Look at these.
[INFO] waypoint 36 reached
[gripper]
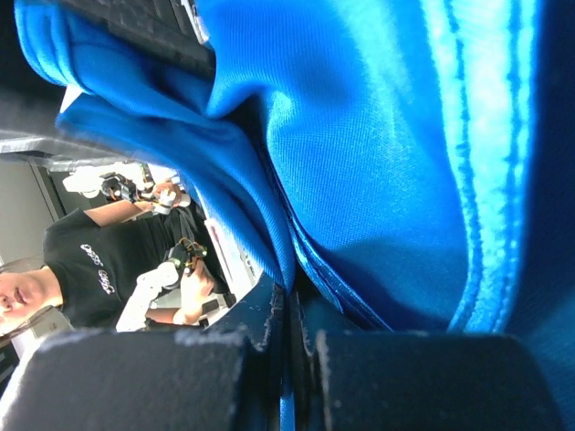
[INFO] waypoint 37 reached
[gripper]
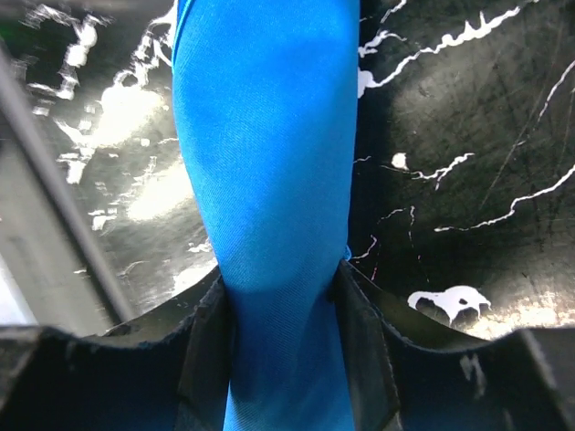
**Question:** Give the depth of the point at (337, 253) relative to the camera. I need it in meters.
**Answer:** Maybe 0.123 m.

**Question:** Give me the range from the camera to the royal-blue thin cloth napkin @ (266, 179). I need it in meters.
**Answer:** Somewhere near 0.104 m.

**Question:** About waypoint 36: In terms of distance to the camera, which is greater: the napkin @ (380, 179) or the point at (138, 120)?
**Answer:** It's the point at (138, 120).

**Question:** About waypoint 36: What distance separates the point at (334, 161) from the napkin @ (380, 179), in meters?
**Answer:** Estimated: 0.012 m.

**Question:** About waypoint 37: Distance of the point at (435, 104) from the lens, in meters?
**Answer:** It's roughly 0.116 m from the lens.

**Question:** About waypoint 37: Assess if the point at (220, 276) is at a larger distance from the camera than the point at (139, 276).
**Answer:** no

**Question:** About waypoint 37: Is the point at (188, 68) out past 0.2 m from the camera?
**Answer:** no

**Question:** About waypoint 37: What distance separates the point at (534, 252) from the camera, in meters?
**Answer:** 0.114 m.

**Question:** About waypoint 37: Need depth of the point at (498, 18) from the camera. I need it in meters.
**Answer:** I'd estimate 0.102 m.

